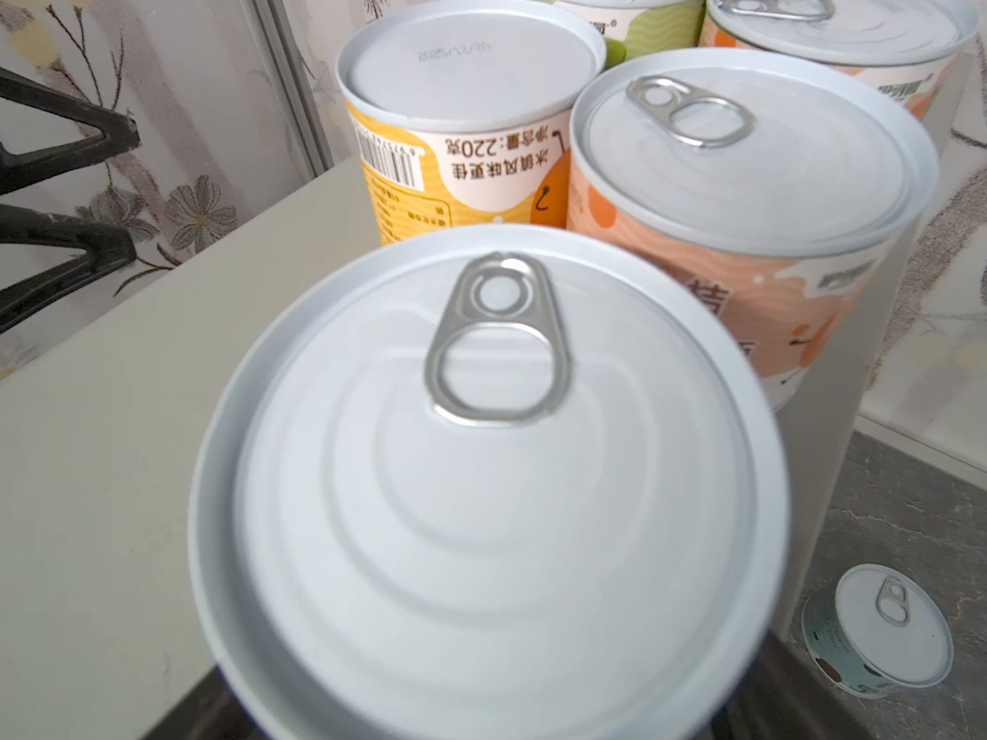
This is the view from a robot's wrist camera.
How much space is there between your fingertips and the canned foods seen at <492, 491>, in cm? Roughly is fine. Say it as you would aloud. -> four centimetres
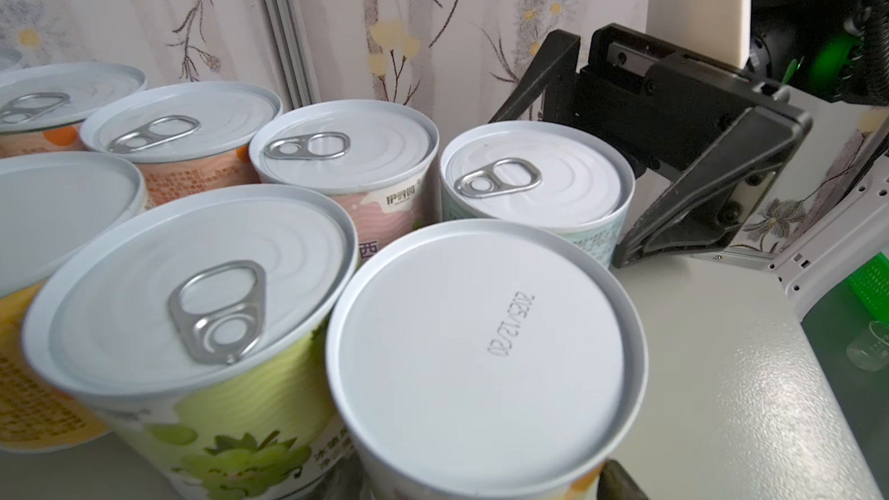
How much space is there between your fingertips and the yellow can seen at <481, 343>, in cm? Roughly is fine. Say it as you would aloud. -> three centimetres
